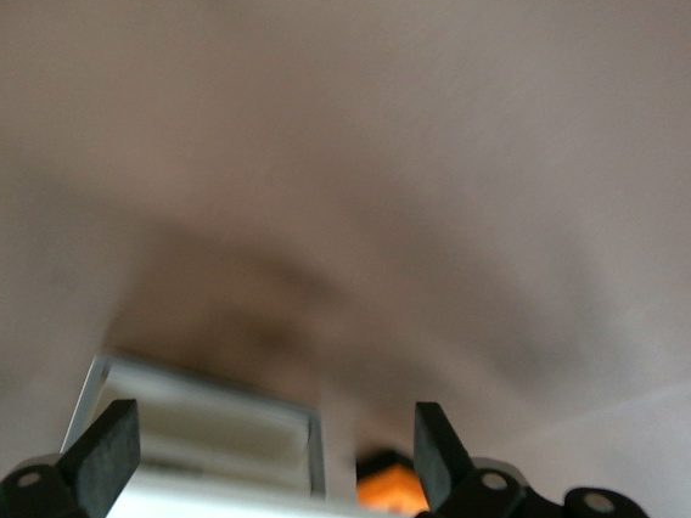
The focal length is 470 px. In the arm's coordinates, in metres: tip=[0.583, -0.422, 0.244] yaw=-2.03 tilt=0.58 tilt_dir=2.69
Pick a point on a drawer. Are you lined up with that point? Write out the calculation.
Drawer: pixel (204, 433)
Spot straight below the gripper: (287, 129)
Offset right in the picture ~ -0.116 m
Offset up in the picture ~ -0.374 m
Picture right, in the arm's axes = (cos(yaw), sin(yaw)) = (cos(-2.03), sin(-2.03)) = (-0.443, -0.896)
Picture up, in the arm's axes = (-sin(yaw), cos(yaw)) = (0.896, -0.443)
Move = offset right * picture right + offset up * picture up = -0.116 * (-0.443, -0.896) + (-0.374) * (0.896, -0.443) = (-0.284, 0.270) m
New position = tip + move = (0.583, -0.422) + (-0.284, 0.270) = (0.299, -0.152) m
Length of the move = sqrt((-0.284)**2 + 0.270**2) = 0.392 m
Lined up (within 0.02 m)? 0.392 >= 0.02, so no
